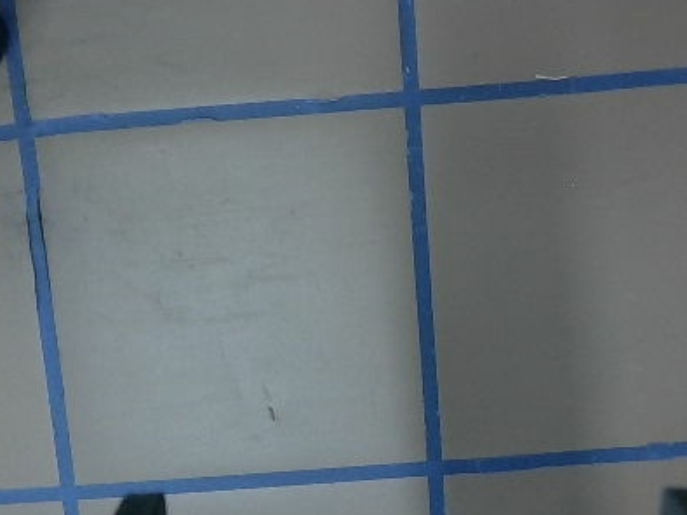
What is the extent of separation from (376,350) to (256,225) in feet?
0.363

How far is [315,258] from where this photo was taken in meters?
0.508

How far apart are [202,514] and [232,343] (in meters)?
0.118

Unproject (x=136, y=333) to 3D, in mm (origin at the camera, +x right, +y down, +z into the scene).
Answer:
(-132, 48, 519)

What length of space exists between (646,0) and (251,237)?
11.06 inches

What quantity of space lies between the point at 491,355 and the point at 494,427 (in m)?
0.048

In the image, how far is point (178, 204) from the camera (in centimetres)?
50.4

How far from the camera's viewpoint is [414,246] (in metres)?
0.506

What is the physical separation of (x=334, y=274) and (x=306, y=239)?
2.8cm

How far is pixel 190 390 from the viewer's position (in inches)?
20.68

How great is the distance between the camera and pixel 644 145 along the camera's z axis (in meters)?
0.492

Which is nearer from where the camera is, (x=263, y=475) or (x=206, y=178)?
(x=206, y=178)

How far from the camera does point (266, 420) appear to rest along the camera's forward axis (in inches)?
20.79

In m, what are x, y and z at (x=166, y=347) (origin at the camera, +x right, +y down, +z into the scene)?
(-0.114, 0.057, 0.520)

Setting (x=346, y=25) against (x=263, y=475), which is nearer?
(x=346, y=25)

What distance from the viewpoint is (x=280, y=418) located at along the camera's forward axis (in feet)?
1.731

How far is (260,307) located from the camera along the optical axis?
0.515m

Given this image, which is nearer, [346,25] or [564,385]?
[346,25]

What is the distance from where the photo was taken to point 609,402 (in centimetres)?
52.1

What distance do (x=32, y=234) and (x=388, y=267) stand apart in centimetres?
22.6

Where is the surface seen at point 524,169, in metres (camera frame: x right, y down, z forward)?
(0.112, -0.055, 0.496)
